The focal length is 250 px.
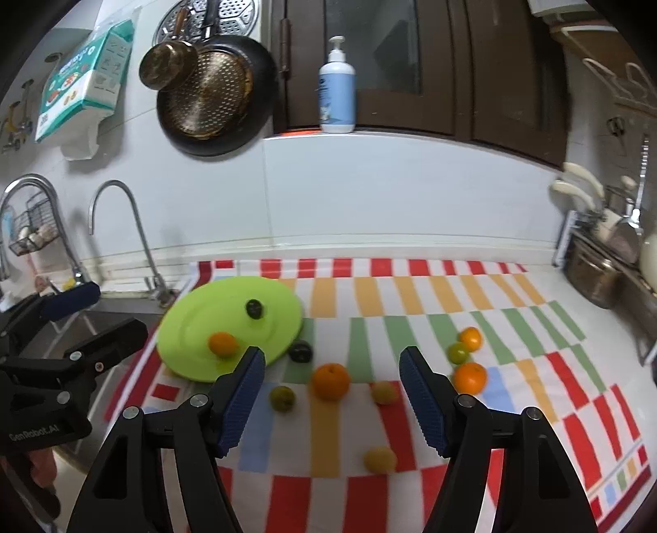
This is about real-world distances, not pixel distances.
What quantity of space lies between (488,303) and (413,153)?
0.293 meters

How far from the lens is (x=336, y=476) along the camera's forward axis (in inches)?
7.02

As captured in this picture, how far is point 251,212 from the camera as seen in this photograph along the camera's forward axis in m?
0.434

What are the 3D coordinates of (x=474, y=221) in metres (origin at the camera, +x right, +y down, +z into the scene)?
(0.293, -0.127, 0.455)

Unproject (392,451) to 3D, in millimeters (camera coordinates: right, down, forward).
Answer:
(53, 150, 182)

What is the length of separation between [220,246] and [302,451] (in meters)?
0.403

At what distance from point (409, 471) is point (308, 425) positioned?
0.362 feet

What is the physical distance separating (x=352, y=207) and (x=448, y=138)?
260 mm

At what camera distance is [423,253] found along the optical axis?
47.3 cm

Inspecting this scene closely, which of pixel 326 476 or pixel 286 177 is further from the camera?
pixel 286 177

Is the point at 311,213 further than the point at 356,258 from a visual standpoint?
No

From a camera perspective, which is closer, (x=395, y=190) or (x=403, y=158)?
(x=403, y=158)

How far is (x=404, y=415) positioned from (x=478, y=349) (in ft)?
0.489

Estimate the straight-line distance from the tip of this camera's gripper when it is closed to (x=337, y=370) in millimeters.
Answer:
130

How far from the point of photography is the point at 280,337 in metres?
0.313

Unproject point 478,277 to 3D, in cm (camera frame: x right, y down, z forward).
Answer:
(29.4, -1.0, 44.9)

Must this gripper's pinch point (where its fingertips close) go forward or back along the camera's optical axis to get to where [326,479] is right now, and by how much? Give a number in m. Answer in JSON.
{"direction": "forward", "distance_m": 0.047}

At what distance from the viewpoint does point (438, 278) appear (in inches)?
17.72

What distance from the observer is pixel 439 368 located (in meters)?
0.280

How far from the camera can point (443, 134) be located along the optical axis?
0.417 metres

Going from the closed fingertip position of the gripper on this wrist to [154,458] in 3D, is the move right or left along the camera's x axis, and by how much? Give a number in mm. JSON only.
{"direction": "left", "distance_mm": 59}

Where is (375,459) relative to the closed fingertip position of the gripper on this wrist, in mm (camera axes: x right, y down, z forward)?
(37, 118, 50)

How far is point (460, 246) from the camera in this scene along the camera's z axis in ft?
1.544

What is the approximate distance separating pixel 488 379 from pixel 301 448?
232mm

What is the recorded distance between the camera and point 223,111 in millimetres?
293
